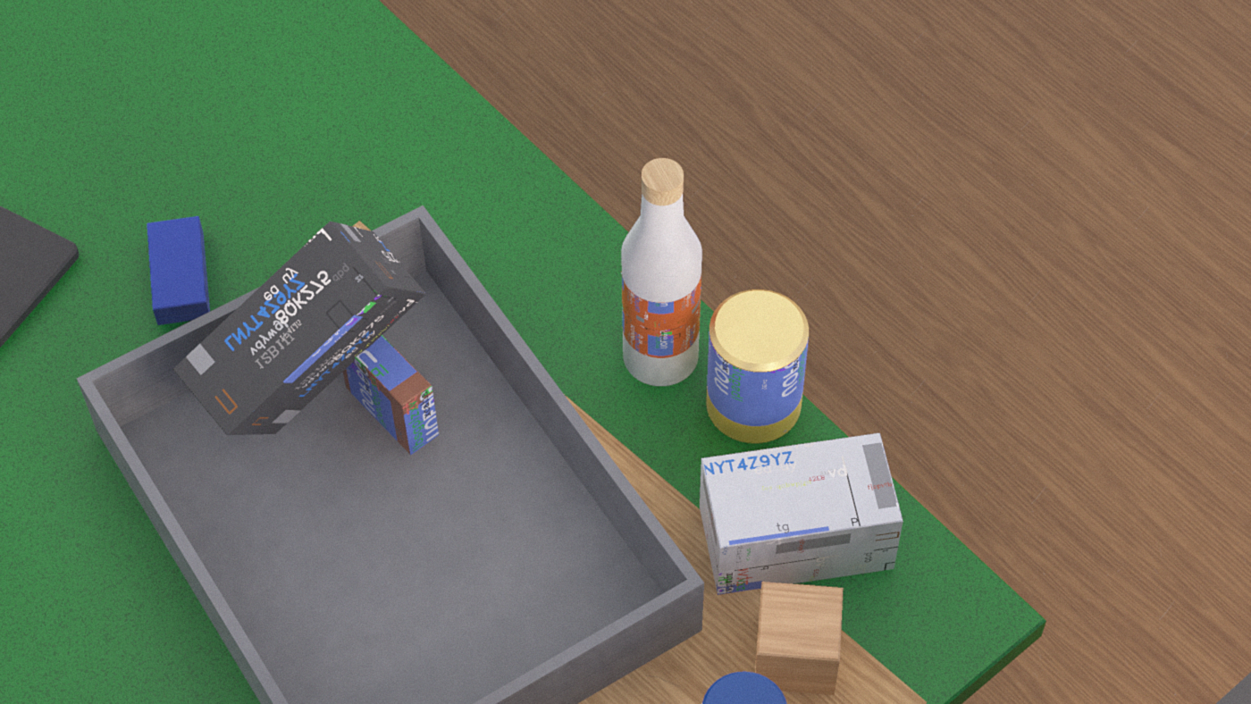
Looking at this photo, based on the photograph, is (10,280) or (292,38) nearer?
(10,280)

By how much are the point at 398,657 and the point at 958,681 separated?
0.408 meters

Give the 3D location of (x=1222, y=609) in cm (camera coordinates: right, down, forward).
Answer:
(68.6, 29.6, 260.0)

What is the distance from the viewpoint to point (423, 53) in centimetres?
197.8

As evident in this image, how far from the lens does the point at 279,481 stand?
173.5 centimetres

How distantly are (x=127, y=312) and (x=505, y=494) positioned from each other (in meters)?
0.355

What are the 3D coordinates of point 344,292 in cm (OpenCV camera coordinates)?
(-20.1, -4.3, 162.2)

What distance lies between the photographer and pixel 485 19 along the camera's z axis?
310.9 centimetres

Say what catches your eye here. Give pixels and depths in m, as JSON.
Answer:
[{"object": "cube", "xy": [800, 636], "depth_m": 1.597}, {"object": "bottle", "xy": [661, 282], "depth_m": 1.669}]

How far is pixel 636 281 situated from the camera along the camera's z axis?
1.678 m

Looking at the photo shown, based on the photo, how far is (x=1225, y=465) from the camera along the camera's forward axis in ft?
8.878

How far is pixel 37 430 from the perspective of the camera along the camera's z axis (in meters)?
1.766

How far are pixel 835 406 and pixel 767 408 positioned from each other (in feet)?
3.473

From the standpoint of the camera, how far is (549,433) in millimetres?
1745

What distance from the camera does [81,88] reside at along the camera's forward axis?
1959 millimetres

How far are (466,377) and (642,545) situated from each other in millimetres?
220

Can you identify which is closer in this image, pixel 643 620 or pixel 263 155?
pixel 643 620

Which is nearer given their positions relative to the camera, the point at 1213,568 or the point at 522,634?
the point at 522,634
